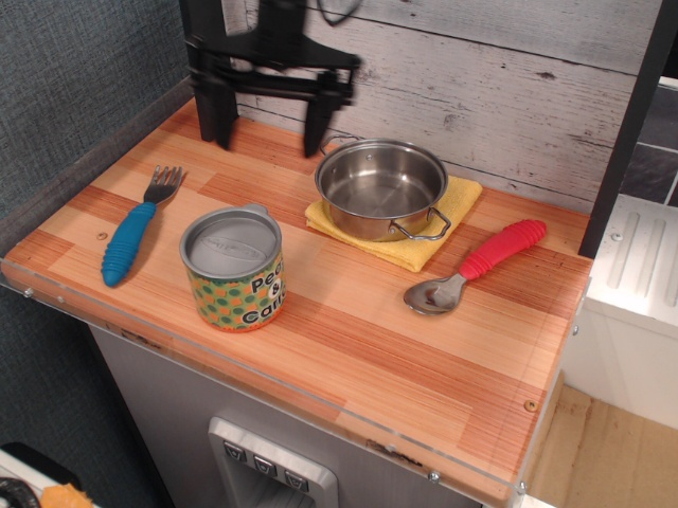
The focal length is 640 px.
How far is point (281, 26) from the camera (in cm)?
35.9
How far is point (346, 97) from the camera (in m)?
0.401
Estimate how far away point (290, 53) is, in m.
0.370
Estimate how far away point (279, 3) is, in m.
0.349
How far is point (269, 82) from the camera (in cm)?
38.9
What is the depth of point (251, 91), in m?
0.393
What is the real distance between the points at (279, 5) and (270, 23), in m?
0.011
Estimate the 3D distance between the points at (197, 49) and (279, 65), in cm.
4.7
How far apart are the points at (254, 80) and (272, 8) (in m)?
0.049
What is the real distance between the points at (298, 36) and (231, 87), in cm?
5.4
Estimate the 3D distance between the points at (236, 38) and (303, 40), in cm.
4.1
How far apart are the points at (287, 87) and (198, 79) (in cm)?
5.3
